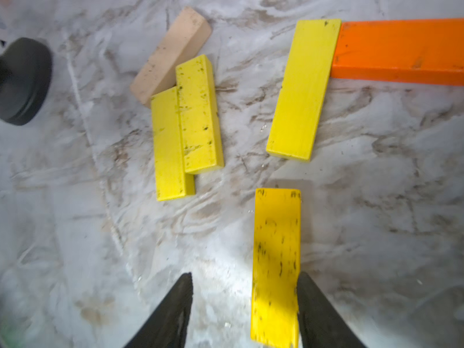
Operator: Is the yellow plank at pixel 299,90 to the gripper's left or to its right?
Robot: right
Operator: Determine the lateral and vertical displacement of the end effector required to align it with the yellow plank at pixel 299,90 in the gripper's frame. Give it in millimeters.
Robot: right by 35mm, up by 76mm
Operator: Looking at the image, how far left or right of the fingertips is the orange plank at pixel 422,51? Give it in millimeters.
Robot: right by 100mm
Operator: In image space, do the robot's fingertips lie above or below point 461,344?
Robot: above
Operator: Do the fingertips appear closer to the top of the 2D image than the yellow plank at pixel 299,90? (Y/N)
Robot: N
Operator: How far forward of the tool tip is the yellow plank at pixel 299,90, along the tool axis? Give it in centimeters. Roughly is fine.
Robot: approximately 8cm
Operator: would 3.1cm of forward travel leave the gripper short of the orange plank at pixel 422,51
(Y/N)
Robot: Y
